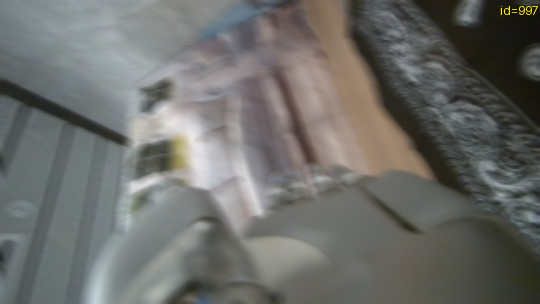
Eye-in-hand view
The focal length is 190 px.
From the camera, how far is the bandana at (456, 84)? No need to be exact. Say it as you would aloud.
Nineteen centimetres.
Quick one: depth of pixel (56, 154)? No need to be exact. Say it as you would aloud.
One hundred fourteen centimetres.
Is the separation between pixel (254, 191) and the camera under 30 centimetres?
Nope.
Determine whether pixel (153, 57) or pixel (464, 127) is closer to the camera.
Pixel (464, 127).
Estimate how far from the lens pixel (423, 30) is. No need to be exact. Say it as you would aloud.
Twenty-one centimetres.
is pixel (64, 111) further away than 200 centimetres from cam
Nope.
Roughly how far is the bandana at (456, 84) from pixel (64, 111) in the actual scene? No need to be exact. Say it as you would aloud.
One hundred eighty-four centimetres.
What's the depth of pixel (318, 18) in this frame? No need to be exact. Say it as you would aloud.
Sixty-two centimetres.
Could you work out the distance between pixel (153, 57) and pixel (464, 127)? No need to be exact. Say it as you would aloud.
One hundred twenty-eight centimetres.
